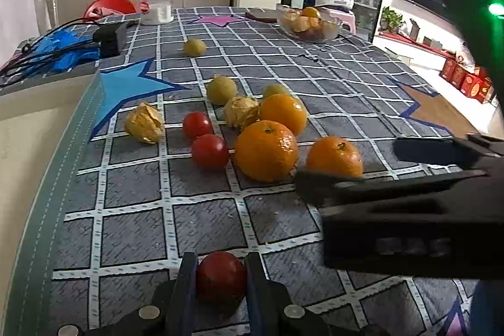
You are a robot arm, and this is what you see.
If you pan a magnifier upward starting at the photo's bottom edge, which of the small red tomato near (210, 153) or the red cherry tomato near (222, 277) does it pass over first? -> The red cherry tomato.
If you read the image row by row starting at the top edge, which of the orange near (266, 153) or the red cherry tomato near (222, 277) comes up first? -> The orange.
